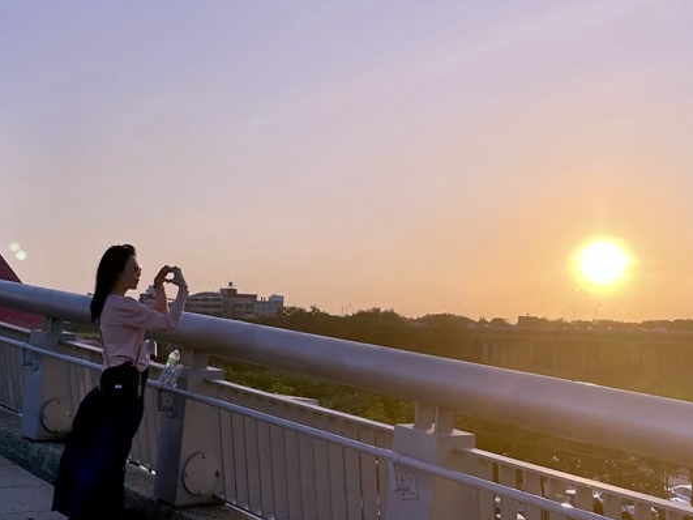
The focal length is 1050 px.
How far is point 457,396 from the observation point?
352 cm

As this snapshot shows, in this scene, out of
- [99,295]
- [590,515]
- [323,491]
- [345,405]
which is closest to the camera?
[590,515]

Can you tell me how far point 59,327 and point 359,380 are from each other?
3.38 meters

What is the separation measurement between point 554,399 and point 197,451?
7.82 feet

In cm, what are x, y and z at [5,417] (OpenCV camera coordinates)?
(-255, 118, 772)

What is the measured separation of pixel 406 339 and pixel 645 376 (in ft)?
55.3

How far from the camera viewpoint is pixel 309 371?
4.37m

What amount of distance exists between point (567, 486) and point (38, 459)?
4.26 meters

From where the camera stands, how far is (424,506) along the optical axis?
360 centimetres

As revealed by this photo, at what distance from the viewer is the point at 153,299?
544 centimetres

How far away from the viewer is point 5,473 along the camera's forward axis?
21.9 feet

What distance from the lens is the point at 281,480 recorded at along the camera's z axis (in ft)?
15.4

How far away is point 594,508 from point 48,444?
4.41 meters

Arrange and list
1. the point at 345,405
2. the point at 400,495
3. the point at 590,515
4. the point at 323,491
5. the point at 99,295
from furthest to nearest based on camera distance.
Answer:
the point at 345,405 → the point at 99,295 → the point at 323,491 → the point at 400,495 → the point at 590,515

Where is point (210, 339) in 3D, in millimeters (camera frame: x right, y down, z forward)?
(-648, 378, 4967)

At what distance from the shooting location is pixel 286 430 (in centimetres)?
462

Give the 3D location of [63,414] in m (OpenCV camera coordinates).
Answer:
(-1.87, 1.02, 6.82)

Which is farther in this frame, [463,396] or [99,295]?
[99,295]

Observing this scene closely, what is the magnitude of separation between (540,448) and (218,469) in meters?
13.9

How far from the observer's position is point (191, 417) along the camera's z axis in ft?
16.9

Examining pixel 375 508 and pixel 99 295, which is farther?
pixel 99 295

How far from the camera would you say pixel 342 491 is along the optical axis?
14.1ft
